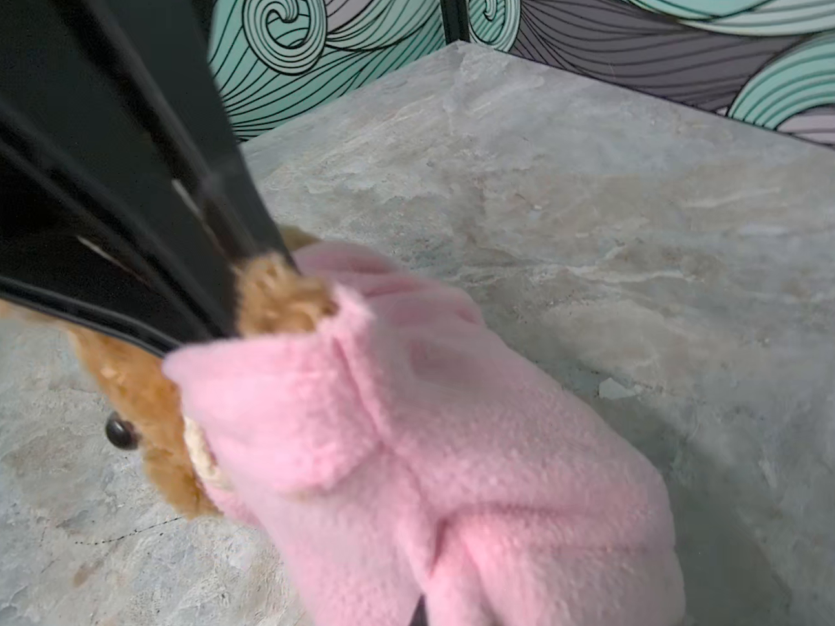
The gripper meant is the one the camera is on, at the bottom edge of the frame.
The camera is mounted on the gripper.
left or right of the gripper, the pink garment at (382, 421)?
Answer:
left
